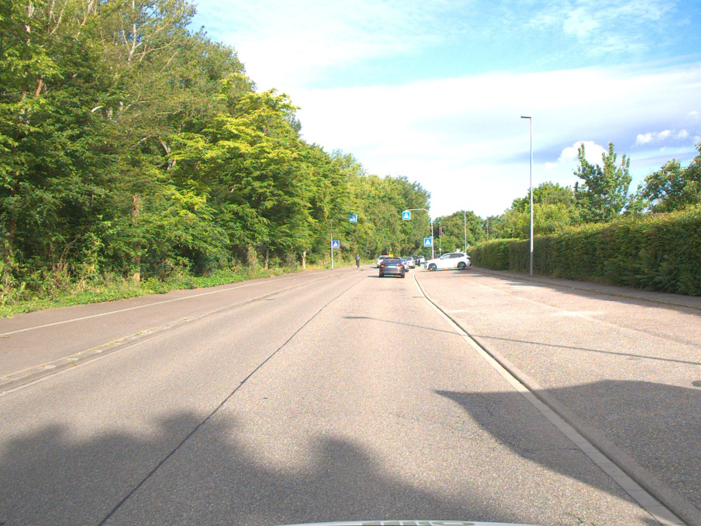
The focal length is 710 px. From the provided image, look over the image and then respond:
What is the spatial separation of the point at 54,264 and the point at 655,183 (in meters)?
21.0

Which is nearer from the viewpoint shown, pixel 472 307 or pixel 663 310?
pixel 663 310

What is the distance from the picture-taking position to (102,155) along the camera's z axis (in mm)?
23763

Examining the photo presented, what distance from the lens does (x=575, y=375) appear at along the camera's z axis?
8.83 meters

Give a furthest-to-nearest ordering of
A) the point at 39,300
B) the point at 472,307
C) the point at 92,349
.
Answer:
1. the point at 39,300
2. the point at 472,307
3. the point at 92,349

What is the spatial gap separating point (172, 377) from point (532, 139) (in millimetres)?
31882

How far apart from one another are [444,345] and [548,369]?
309cm

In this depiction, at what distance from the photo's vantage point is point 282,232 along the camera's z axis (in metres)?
57.5

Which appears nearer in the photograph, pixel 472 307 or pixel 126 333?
pixel 126 333

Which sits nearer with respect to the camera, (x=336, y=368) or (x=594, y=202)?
(x=336, y=368)

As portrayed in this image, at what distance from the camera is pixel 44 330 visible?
15.9m

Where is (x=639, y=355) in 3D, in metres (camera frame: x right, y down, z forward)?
(4.07, 1.25, 9.81)

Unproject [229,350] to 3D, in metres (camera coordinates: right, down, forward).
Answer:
(-2.13, 1.47, 12.61)

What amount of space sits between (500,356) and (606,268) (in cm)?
1842

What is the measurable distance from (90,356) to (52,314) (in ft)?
27.0

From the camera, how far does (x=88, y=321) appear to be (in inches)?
711

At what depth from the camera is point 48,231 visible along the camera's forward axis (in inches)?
845

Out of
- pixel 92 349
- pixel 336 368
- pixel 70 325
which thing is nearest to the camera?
pixel 336 368

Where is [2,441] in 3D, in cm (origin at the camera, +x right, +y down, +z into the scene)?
(-329, 161, 685)

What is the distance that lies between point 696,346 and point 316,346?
20.0ft

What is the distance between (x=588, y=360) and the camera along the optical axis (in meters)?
9.85

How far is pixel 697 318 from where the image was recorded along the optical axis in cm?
1389

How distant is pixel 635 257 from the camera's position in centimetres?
2391
